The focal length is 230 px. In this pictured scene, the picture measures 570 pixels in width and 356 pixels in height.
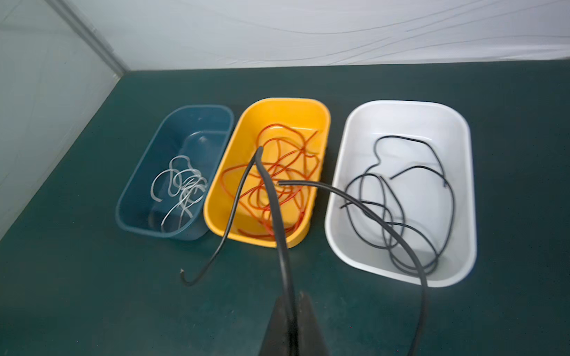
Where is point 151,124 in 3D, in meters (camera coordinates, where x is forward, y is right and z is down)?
(0.596, -0.332, -0.126)

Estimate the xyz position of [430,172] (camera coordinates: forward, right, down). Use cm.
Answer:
(35.4, 22.5, -0.8)

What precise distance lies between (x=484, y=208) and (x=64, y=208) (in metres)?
0.791

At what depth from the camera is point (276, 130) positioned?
46.9 cm

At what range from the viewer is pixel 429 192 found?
13.48 inches

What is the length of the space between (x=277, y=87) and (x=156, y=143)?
0.916 ft

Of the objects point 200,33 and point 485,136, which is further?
point 200,33

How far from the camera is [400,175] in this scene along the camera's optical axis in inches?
14.38

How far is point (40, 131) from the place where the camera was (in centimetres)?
59.9

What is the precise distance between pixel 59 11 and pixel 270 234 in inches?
29.94

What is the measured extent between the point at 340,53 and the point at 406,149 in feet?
0.897

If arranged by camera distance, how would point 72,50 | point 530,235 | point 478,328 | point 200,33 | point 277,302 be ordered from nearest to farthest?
point 277,302 < point 478,328 < point 530,235 < point 200,33 < point 72,50

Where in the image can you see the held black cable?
(282, 239)

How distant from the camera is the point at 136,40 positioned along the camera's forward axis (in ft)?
2.138

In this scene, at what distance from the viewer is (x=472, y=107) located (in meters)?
0.394

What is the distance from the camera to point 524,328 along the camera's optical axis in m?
0.254

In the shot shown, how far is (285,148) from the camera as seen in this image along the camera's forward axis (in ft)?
1.468

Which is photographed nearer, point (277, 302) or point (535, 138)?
point (277, 302)
